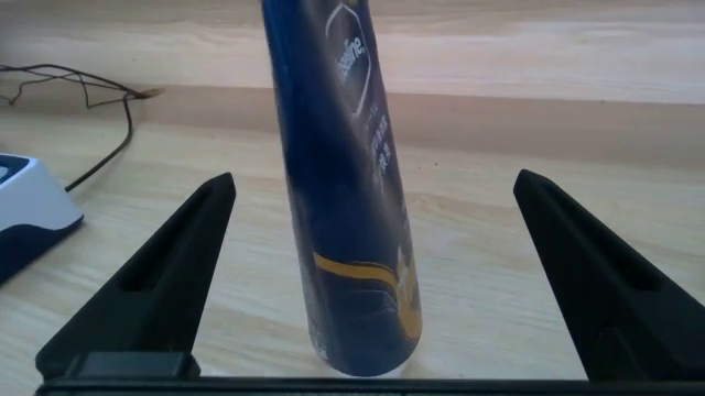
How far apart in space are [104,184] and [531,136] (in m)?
0.45

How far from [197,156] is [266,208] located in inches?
5.75

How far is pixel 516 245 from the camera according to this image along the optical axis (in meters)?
0.26

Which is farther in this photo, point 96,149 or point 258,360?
point 96,149

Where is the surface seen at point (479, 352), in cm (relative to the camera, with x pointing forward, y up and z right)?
(20.5, -8.8, 7.3)

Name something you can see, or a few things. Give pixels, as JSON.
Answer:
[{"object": "tube", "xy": [353, 220]}]

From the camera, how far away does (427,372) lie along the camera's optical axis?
20.0 cm

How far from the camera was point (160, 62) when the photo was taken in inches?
23.93

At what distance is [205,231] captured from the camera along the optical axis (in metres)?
0.10

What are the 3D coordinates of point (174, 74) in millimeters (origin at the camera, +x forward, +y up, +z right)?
(612, 211, -302)

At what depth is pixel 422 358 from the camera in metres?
0.21

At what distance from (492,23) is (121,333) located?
0.42 m

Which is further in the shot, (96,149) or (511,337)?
(96,149)

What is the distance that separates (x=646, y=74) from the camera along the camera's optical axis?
0.36m

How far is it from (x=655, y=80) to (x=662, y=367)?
41.0 cm

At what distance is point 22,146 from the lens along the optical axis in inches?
19.26

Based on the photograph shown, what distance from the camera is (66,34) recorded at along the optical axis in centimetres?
64.6

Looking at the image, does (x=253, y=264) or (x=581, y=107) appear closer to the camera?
(x=253, y=264)
